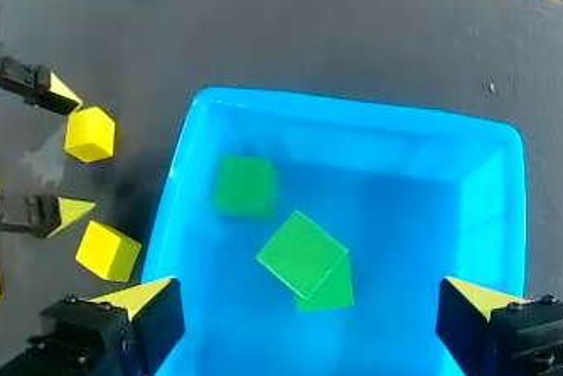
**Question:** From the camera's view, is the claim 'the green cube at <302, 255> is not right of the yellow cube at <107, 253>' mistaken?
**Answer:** yes

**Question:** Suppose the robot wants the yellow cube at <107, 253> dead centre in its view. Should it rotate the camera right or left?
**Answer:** left

